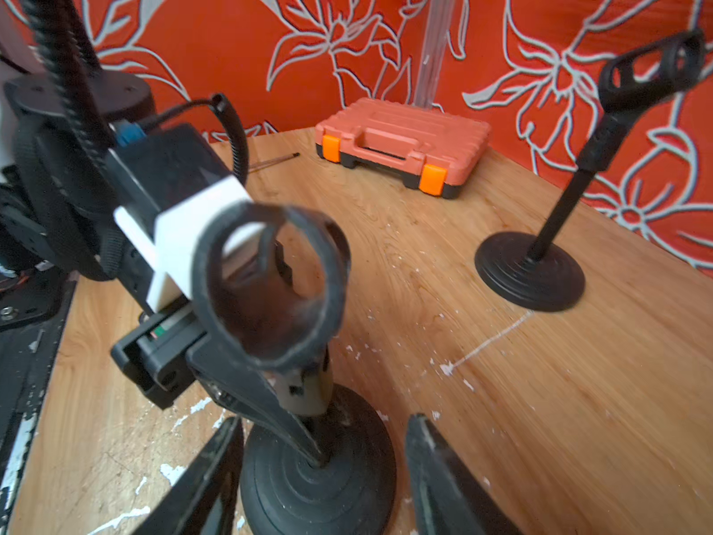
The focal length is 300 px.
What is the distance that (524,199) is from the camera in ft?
1.643

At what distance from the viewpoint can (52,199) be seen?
0.501 feet

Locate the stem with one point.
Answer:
(308, 394)

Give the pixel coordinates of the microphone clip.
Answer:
(268, 282)

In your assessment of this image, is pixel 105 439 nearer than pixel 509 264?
Yes

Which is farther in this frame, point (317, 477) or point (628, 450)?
point (628, 450)

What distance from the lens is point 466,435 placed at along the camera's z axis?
25.3 centimetres

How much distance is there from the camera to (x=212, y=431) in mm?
234

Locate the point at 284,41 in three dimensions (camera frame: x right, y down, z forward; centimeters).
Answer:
(-14.7, -42.8, 58.7)

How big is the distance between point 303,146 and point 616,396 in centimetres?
56.9

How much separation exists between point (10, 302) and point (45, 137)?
29.1cm

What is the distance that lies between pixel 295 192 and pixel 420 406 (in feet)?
1.146

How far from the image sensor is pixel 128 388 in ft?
0.816

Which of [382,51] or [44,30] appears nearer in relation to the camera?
[44,30]

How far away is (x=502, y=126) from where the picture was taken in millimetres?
635

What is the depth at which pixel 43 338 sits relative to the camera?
0.273 metres

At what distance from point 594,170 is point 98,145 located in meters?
0.358

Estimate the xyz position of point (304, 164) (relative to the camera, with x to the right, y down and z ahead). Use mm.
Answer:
(-99, -179, 546)

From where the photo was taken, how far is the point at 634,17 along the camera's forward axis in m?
0.432
